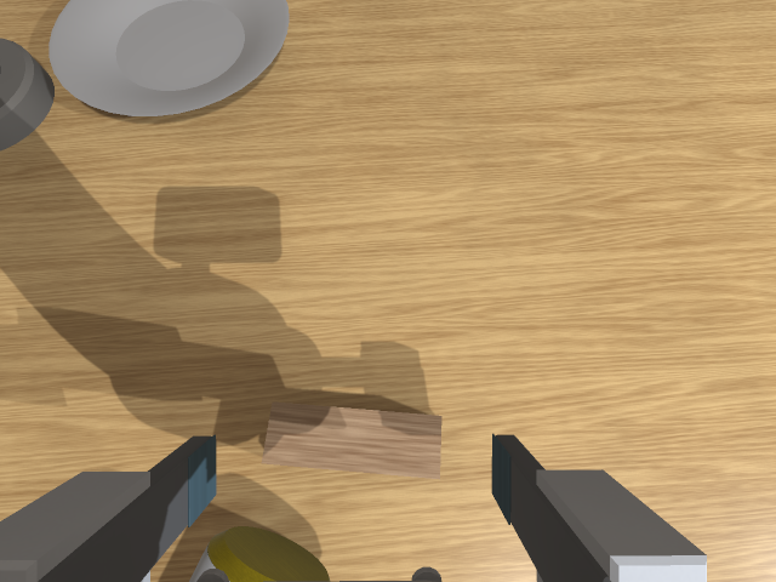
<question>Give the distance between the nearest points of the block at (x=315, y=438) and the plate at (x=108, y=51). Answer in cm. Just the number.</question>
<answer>19</answer>
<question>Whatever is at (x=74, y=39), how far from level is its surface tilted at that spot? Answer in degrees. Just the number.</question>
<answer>20</answer>
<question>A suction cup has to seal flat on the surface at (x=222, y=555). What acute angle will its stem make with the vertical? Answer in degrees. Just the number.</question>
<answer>57</answer>
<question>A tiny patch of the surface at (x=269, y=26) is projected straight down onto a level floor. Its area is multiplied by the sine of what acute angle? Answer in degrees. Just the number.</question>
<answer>70</answer>
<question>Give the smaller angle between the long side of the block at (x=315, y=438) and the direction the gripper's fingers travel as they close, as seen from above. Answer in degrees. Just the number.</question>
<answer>5</answer>
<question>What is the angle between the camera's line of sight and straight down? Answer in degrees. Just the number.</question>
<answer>20</answer>
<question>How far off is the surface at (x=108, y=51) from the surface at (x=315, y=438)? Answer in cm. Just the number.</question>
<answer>31</answer>
